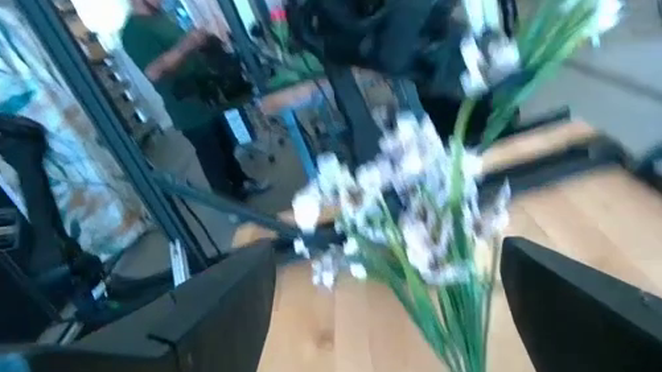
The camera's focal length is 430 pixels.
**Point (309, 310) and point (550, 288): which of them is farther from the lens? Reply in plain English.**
Between point (309, 310) and point (550, 288), the greater distance from the camera belongs to point (309, 310).

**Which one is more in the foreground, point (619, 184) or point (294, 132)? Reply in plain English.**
Between point (294, 132) and point (619, 184), the nearer to the camera turns out to be point (619, 184).

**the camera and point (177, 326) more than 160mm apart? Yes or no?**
no

